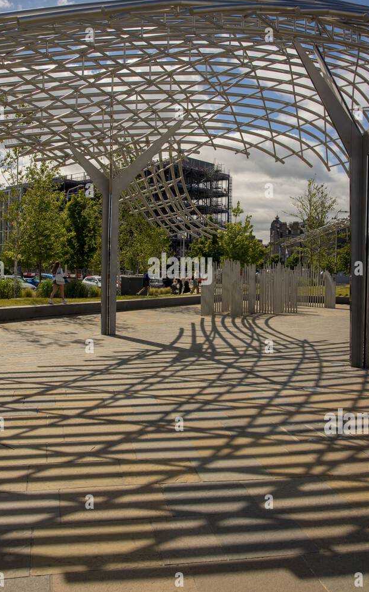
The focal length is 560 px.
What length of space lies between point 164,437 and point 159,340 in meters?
9.52

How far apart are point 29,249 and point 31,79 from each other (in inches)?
479

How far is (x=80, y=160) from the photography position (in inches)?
760

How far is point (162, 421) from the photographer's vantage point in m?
7.98

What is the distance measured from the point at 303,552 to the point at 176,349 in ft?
35.5

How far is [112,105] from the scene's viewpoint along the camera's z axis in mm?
19040

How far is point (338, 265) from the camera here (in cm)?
5835

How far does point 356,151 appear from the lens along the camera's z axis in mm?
12809

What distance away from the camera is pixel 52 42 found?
46.6ft

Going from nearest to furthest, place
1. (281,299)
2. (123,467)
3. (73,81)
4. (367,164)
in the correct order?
1. (123,467)
2. (367,164)
3. (73,81)
4. (281,299)

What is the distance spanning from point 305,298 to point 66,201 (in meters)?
34.0

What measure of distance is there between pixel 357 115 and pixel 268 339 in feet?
38.6

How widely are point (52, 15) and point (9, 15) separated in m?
0.87

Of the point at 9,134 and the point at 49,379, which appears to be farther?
the point at 9,134

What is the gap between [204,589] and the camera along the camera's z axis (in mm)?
3791

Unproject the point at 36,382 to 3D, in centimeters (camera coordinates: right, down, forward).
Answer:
(-271, 159, 1029)

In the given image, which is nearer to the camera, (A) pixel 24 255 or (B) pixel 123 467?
(B) pixel 123 467

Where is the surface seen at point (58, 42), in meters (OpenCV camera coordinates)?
(-3.32, -6.68, 14.82)

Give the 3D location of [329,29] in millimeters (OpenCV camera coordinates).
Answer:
(4044, -7405, 15669)

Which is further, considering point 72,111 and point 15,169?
point 15,169

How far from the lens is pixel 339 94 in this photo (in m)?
13.1

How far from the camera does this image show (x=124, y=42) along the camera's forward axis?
1511cm

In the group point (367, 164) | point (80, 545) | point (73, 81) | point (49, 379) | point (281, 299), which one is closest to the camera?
point (80, 545)
